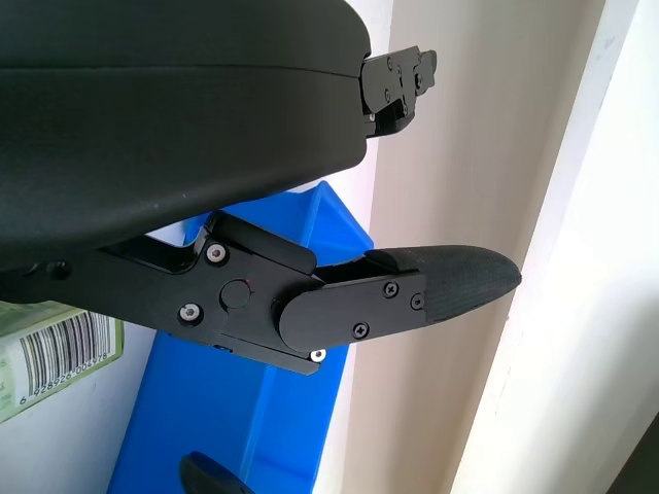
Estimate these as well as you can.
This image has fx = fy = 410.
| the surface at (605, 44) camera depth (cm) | 21.4 |
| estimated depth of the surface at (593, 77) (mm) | 219 |
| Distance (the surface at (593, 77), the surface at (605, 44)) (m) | 0.017 |
